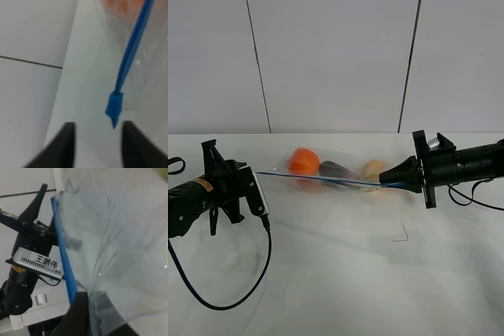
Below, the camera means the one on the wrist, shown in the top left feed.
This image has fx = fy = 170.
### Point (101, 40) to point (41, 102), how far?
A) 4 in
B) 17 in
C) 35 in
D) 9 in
D) 9 in

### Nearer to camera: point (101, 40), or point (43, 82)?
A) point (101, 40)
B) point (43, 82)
A) point (101, 40)

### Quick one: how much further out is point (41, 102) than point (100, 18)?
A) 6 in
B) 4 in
A) 6 in

